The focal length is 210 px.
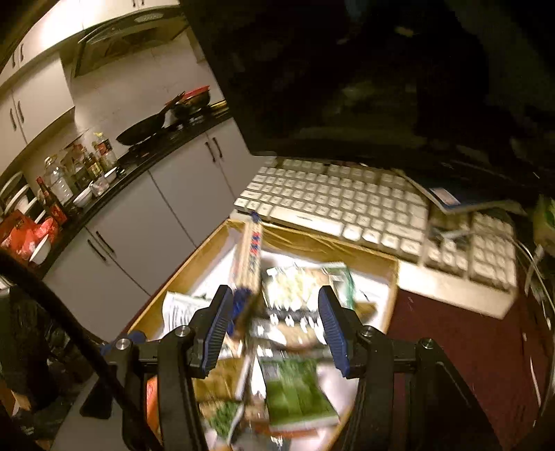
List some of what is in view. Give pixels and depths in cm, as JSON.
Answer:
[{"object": "wok", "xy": [140, 133], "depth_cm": 83.5}, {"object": "counter", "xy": [130, 174], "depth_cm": 71.5}]

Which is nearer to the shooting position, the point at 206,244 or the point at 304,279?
the point at 304,279

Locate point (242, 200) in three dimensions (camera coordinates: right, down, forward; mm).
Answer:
(-51, -53, 324)

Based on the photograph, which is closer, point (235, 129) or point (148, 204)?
point (148, 204)

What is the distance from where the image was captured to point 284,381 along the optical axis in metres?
0.121

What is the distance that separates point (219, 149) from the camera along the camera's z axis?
1055 millimetres

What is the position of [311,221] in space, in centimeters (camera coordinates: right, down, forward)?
(4.3, -1.6, 25.8)

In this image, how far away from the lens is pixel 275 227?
0.814 feet

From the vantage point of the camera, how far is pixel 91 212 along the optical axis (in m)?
0.606

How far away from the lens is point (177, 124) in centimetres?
104.7

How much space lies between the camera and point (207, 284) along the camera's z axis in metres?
0.259

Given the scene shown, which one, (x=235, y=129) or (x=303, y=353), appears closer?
(x=303, y=353)

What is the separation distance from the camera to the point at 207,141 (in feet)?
3.215

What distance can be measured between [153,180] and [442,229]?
98.2cm

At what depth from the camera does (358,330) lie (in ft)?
0.252

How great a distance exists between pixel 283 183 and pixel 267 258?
4.71 inches

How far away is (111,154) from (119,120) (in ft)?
1.140

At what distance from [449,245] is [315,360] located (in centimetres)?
18.4
